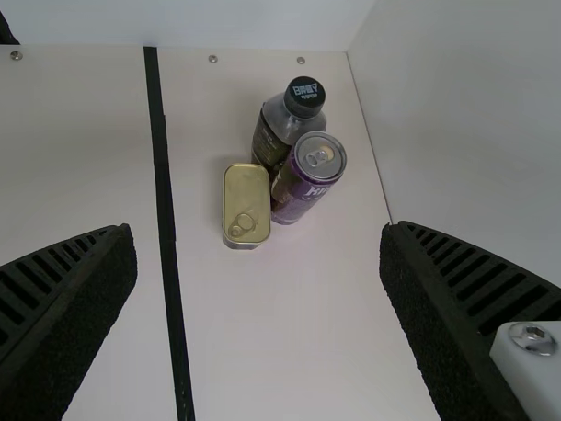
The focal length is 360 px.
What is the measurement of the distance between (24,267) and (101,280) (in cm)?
1.6

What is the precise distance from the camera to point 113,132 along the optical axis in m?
0.472

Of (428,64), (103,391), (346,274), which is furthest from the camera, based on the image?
(346,274)

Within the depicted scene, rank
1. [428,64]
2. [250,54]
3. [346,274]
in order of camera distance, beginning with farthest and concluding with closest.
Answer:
1. [250,54]
2. [346,274]
3. [428,64]

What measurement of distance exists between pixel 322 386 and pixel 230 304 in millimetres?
148

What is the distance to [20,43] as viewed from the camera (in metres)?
0.481

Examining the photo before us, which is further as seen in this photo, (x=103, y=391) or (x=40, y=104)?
(x=40, y=104)

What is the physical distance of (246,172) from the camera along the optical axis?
44.4cm

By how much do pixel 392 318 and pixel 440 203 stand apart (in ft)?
0.542

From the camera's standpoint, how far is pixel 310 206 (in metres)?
0.418

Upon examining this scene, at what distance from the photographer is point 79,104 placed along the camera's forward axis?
0.473 meters

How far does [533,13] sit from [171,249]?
43.3 centimetres

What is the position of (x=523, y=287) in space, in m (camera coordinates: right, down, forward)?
(0.049, 0.015, 0.072)

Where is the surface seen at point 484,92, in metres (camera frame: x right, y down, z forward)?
(0.205, -0.119, 0.358)

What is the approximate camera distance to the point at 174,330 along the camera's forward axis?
0.414m

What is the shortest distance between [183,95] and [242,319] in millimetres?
318

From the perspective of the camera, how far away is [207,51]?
21.42 inches

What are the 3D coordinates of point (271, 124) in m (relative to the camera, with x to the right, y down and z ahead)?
(-0.009, -0.092, 0.389)

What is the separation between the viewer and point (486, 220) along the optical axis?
373 mm

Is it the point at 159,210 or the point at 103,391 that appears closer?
the point at 103,391

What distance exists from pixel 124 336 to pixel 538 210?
0.436 meters

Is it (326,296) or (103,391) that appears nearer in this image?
(103,391)

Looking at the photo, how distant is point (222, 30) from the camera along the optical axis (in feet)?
1.702
